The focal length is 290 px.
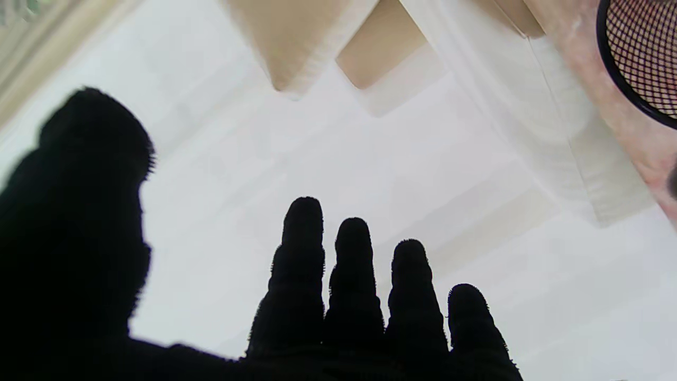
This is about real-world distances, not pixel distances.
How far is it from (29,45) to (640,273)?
3.343ft

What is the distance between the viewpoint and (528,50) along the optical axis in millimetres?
384

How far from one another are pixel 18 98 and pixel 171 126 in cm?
31.2

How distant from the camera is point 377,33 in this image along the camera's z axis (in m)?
0.413

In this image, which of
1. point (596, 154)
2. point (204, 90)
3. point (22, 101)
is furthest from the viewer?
point (22, 101)

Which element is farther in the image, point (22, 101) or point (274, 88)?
point (22, 101)

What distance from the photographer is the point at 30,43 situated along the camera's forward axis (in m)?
0.492

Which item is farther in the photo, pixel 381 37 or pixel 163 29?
pixel 163 29

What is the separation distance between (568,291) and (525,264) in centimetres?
6.5

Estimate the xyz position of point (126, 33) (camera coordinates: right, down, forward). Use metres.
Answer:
(-0.355, -0.265, 0.467)

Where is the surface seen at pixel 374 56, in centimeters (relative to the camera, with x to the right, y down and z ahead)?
(4.6, -19.9, 41.4)

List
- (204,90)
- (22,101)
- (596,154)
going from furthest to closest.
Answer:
1. (22,101)
2. (204,90)
3. (596,154)

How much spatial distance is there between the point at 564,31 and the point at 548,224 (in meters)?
0.244

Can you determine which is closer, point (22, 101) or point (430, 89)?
point (430, 89)

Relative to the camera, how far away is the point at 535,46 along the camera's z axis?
382mm

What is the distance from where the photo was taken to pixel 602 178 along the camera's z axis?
1.233 ft

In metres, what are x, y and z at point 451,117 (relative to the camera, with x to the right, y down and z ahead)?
(0.153, -0.108, 0.404)

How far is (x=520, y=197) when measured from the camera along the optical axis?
40.2 cm

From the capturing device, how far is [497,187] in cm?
40.4

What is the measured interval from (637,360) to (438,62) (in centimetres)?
48.6

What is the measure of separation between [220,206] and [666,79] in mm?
543

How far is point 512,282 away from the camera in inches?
16.33

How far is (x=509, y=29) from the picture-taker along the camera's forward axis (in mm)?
386
